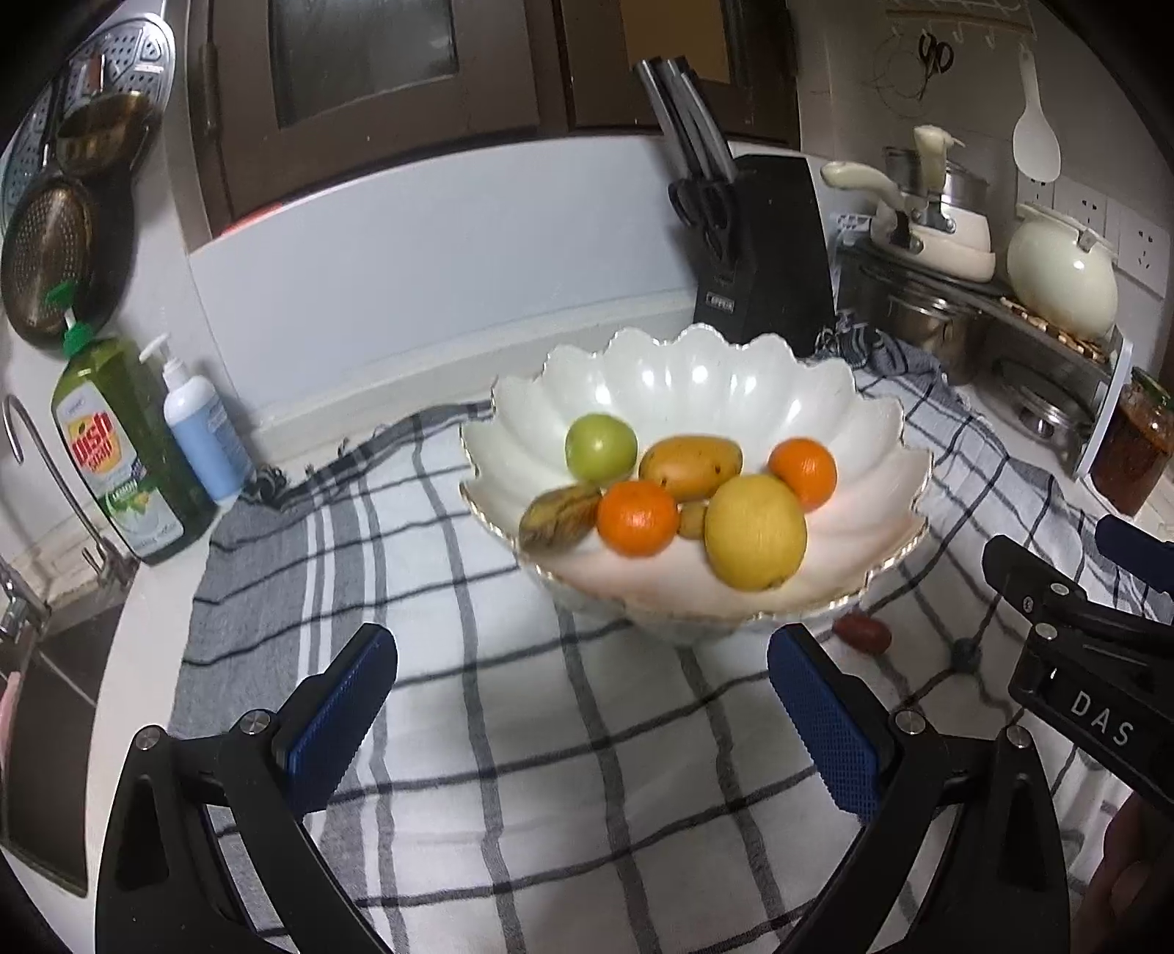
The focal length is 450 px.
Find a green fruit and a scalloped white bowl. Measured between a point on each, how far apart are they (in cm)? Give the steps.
Green fruit: at (601, 445), depth ≈ 28.1 cm
Scalloped white bowl: at (752, 395), depth ≈ 34.2 cm
Gap across the image ≈ 13.7 cm
Depth gap = 34.2 - 28.1 = 6.1 cm
Straight-line distance = sqrt(gap across the image^2 + depth gap^2) = sqrt(13.7^2 + 6.1^2) = 15.0 cm
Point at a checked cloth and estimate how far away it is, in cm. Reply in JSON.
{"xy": [556, 780], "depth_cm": 17.2}
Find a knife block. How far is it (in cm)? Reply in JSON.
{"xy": [776, 286], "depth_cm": 38.2}
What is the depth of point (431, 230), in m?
0.35
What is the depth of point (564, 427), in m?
0.34
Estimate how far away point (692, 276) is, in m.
0.48
